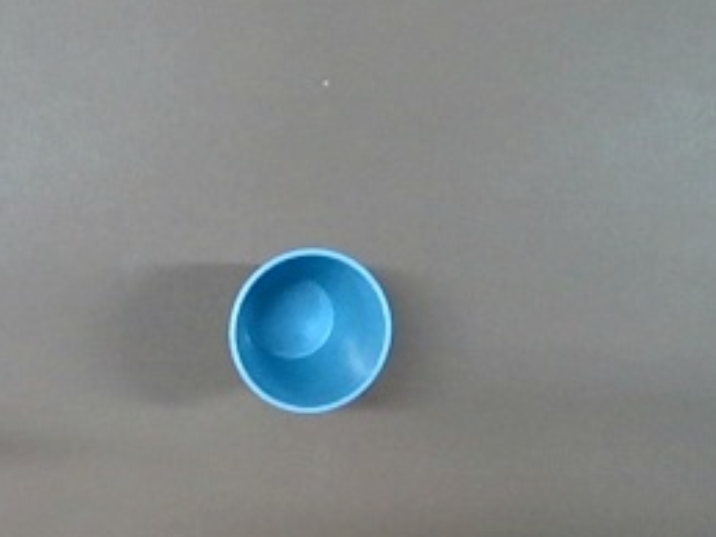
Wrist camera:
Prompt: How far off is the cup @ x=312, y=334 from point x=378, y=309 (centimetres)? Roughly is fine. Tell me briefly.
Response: Approximately 7 centimetres.

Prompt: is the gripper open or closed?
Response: the gripper isn't visible in this photo, so i can't tell.

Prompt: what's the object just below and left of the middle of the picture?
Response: it's a blue cup seen from above.

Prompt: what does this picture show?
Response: it's a top-down view of an empty blue cup sitting on a plain grayish-brown surface, with soft shadows around it.

